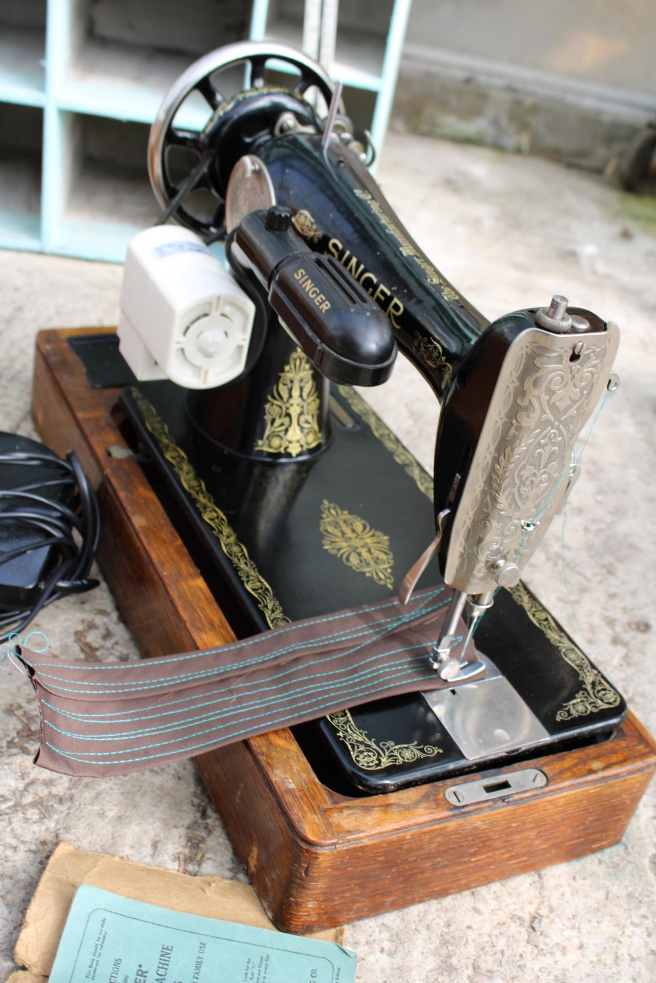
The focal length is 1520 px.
Query: Guess how far the brown fabric strip is from the lens. [cm]
Result: ~87.8 cm.
Query: Where along the depth axis is the throat plate, counting from the camera in cm?
Result: ~88.2 cm.
Query: How much distance separates the camera from the surface at [126, 677] in cm?
Result: ~88.4 cm.
